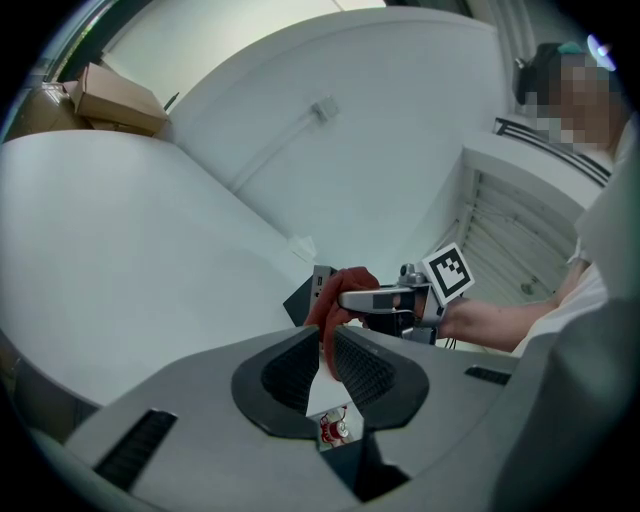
**From the camera's viewpoint, is the spot at [346, 308] closer in than the spot at [416, 197]?**
yep

**camera to the spot at [344, 214] distance pls
Give it in meters. No need to be exact.**
about 0.85 m

**Need depth of the spot at [317, 226] from the camera. Give it in meters. No need to be exact.**
about 0.82 m

**How far does the spot at [317, 226] sit from the spot at [344, 214]? Give it in meters. No need to be exact.**
about 0.18 m

**What is the Euclidean distance between the spot at [416, 197] and the spot at [378, 302]? Give it in meters. No need to be exact.**
about 1.21 m

**How far off is the spot at [222, 132] from whoever took this picture? Give it in meters. No need to be exact.**
about 0.39 m

